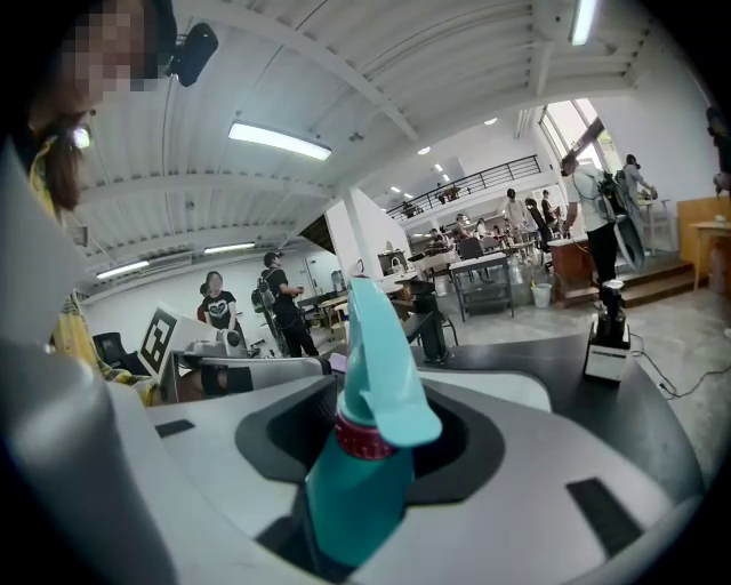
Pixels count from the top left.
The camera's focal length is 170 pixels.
what's the real distance point column 271, row 223 to point column 506, row 366
That's roughly 4.71 metres.
Kindly provide the distance between point column 340, row 266 and point column 446, row 309.
About 2.38 metres apart.
Who is nearer to the camera, point column 316, row 224 or point column 290, row 170?
Should be point column 290, row 170.
Check whether the distance from the camera to point column 345, row 179 exceeds 2 metres. True or false?
True.
Is point column 271, row 223 or point column 446, row 309 the nearer one?
Point column 446, row 309 is nearer.
Checking: how far is point column 290, row 170 from point column 316, row 224?
It's about 2.12 metres.
Does point column 506, row 366 or point column 340, row 266 sit farther from the camera?
Point column 340, row 266 sits farther back.
